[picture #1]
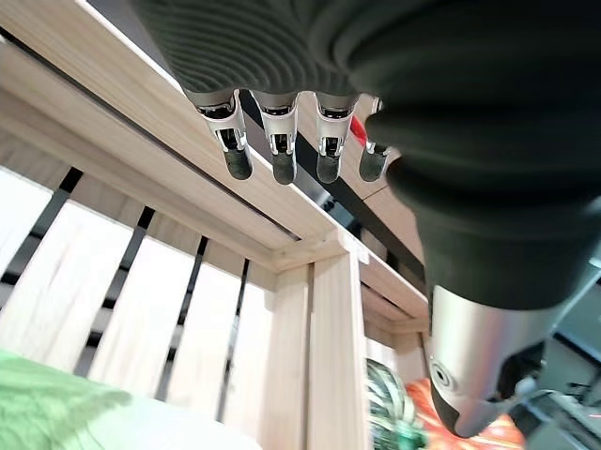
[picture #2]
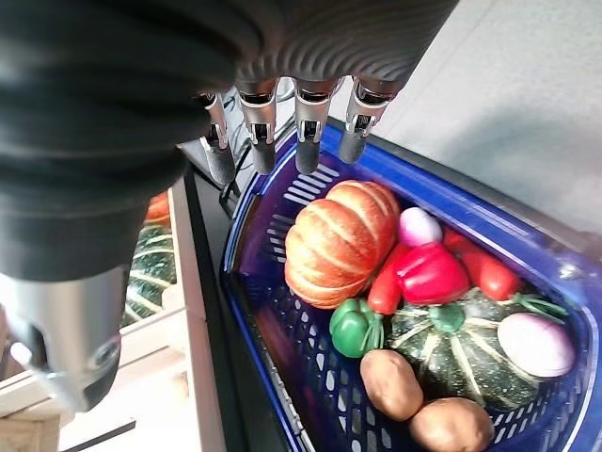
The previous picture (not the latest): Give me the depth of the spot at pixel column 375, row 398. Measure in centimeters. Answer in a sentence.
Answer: In camera coordinates, the spot at pixel column 375, row 398 has a depth of 40.9 centimetres.
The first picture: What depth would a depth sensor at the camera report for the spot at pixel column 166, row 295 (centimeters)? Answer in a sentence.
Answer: The distance between the lens and the spot at pixel column 166, row 295 is 34.9 centimetres.
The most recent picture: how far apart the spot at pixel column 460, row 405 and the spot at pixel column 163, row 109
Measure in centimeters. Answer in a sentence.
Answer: The 3D distance between the spot at pixel column 460, row 405 and the spot at pixel column 163, row 109 comes to 46.6 centimetres.
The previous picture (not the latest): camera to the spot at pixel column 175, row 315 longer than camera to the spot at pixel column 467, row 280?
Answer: yep
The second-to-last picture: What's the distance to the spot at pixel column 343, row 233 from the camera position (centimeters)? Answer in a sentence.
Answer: From the lens, the spot at pixel column 343, row 233 is about 43.7 centimetres away.
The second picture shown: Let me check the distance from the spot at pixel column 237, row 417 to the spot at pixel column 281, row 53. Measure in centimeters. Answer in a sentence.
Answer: The segment joining the spot at pixel column 237, row 417 and the spot at pixel column 281, row 53 has a length of 40.7 centimetres.
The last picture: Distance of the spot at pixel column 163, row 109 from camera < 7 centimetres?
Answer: yep
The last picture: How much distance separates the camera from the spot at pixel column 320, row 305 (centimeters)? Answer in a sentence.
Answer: The camera depth at the spot at pixel column 320, row 305 is 51.6 centimetres.
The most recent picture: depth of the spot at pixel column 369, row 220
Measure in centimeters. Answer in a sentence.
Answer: The spot at pixel column 369, row 220 has a depth from the camera of 46.1 centimetres.
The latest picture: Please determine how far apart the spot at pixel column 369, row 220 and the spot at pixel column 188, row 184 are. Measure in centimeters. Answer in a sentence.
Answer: Measured point to point, the spot at pixel column 369, row 220 and the spot at pixel column 188, row 184 are 40.7 centimetres apart.
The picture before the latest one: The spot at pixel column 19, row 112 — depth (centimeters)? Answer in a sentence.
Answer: The spot at pixel column 19, row 112 is at a depth of 27.4 centimetres.
